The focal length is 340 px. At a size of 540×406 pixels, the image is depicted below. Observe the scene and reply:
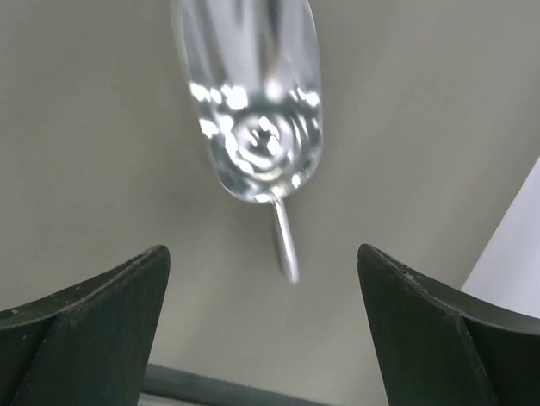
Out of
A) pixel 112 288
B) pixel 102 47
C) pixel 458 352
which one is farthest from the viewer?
pixel 102 47

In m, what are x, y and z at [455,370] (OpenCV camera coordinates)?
(0.040, 0.036, 0.071)

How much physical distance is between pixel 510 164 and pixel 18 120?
32.8cm

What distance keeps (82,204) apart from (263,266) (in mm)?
115

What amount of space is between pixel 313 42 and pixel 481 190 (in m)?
0.17

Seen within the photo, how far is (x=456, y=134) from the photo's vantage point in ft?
0.79

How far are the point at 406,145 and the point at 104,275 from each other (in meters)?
0.20

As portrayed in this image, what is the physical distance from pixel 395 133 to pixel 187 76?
138 mm

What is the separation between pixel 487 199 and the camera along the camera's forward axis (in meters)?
0.26

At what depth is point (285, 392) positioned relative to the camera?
25.8cm

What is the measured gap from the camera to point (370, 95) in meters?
0.21

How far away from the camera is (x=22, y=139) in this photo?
0.558ft

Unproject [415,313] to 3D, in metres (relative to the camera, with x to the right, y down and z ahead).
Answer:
(0.039, 0.030, 0.090)

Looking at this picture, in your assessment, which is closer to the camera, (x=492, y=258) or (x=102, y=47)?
(x=102, y=47)

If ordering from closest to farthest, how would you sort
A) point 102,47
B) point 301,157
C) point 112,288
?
point 112,288 → point 102,47 → point 301,157

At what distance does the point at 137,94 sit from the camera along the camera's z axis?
179 millimetres

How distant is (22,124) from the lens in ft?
0.55

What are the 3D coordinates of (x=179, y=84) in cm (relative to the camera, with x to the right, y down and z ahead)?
(-4.9, -6.4, 18.4)

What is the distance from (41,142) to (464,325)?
0.647 feet

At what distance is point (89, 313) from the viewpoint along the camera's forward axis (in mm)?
82

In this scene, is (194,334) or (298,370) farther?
(298,370)

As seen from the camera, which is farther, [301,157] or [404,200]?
[404,200]

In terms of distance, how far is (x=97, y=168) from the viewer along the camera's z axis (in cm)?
18.3
